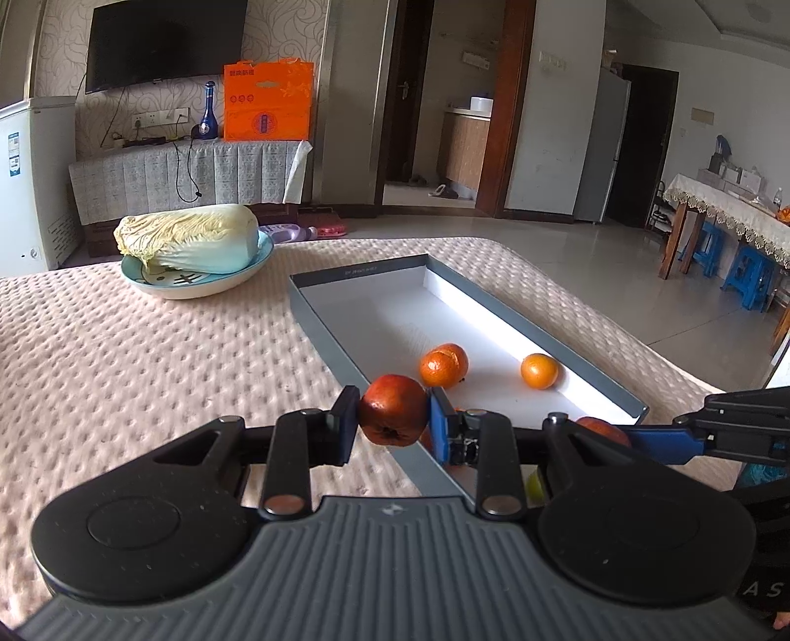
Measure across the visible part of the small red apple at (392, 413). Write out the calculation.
True size ≈ 2.9 cm
Edges: (391, 445), (394, 374)
Size in the image = √((394 - 391)² + (445 - 374)²) = 71 px
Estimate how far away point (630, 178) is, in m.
3.24
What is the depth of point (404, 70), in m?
2.93
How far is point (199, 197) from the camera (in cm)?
149.2
